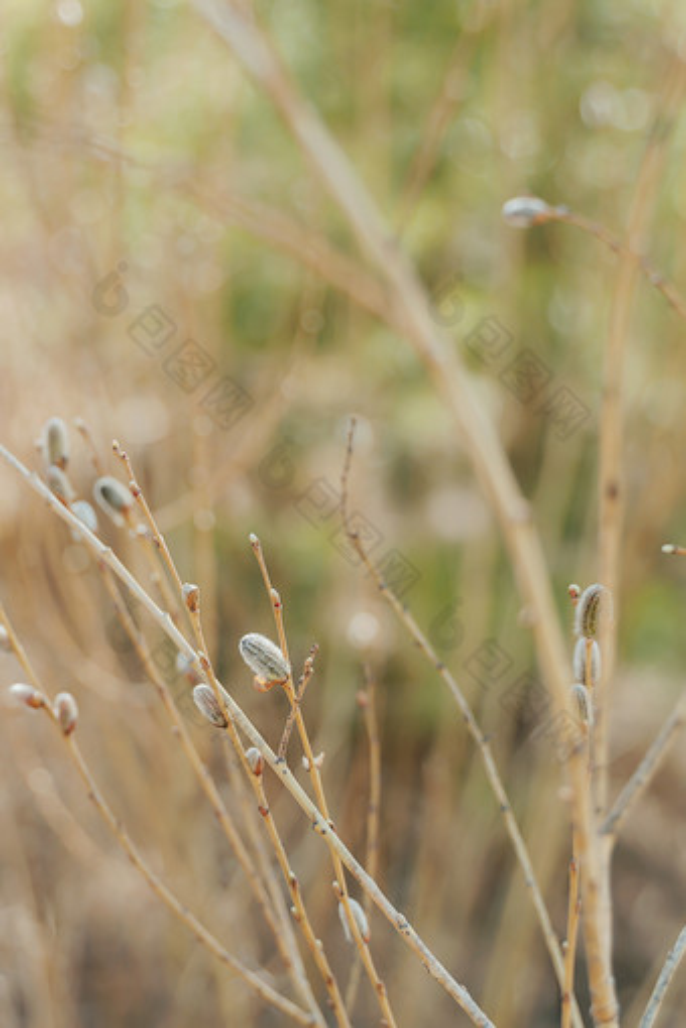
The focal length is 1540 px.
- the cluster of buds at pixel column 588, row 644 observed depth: 0.535 metres.
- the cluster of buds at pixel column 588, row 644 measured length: 0.048 metres.
